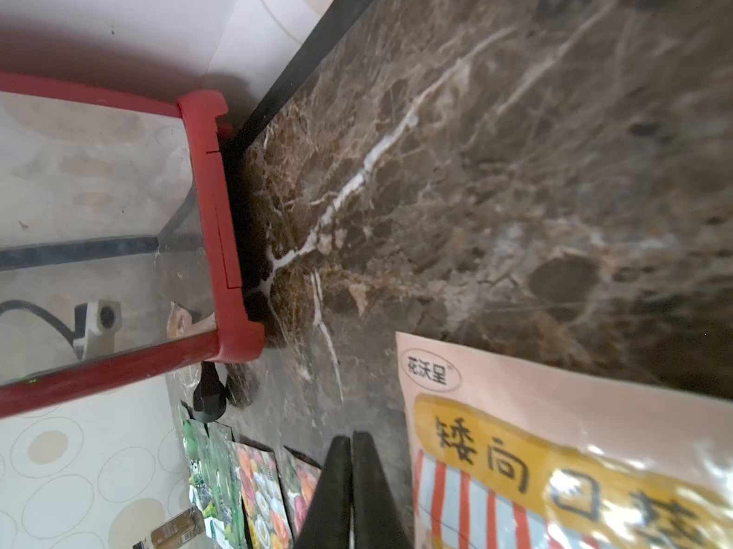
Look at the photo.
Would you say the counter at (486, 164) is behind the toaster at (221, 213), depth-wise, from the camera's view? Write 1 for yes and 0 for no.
0
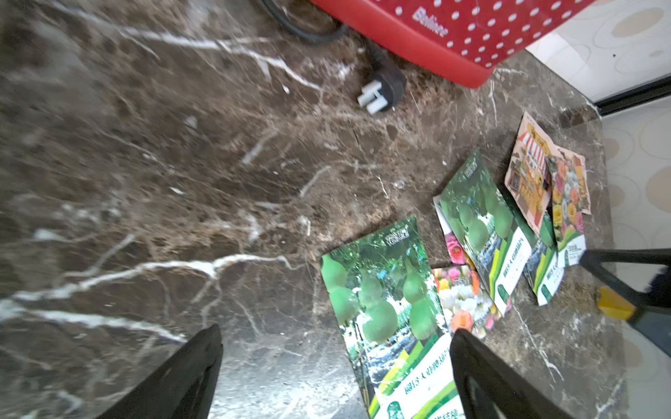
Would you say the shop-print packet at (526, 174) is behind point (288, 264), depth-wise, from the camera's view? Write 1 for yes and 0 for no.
1
